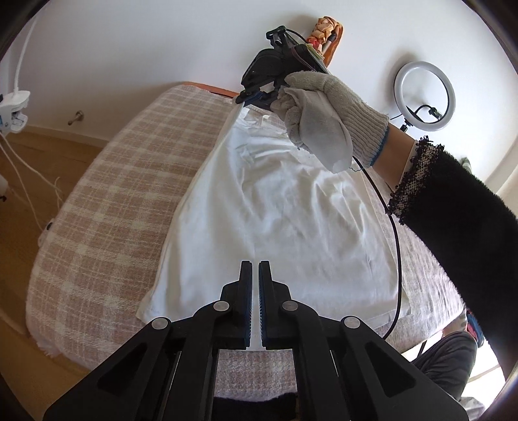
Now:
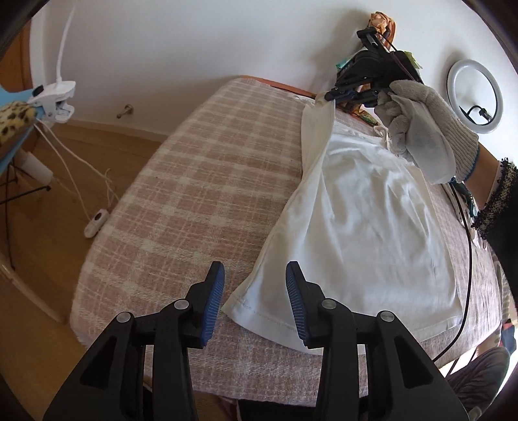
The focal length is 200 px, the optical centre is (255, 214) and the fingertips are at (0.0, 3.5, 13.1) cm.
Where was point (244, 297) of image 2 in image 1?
[151, 303]
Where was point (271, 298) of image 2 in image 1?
[174, 302]
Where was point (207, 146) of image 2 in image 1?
[136, 156]
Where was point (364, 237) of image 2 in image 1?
[283, 236]
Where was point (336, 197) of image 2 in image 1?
[256, 198]
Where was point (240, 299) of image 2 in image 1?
[148, 304]
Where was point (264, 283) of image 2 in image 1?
[168, 289]
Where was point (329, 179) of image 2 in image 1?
[250, 181]
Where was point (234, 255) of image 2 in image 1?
[151, 256]
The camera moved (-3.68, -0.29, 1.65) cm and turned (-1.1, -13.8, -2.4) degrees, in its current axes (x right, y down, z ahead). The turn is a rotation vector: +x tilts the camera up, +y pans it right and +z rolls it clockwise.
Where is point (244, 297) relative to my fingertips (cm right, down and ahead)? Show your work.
Match in image 1: (151, 303)
Lens distortion: too large to triangulate
Depth by eye ≈ 13.8 cm
Right of the camera ≈ -0.8 cm
Down from the camera ≈ 6.1 cm
Offset = (right, down, depth) - fingertips = (-0.8, 6.1, 13.8) - (0.0, 3.5, 13.1) = (-0.8, 2.6, 0.7) cm
If I closed now, would that point be between the fingertips? no
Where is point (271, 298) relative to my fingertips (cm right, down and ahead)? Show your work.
Match in image 1: (174, 302)
Lens distortion: too large to triangulate
Depth by eye ≈ 14.0 cm
Right of the camera ≈ 1.2 cm
Down from the camera ≈ 6.2 cm
Offset = (right, down, depth) - fingertips = (1.2, 6.2, 14.0) - (0.0, 3.5, 13.1) = (1.2, 2.7, 0.9) cm
If I closed now, would that point be between the fingertips? no
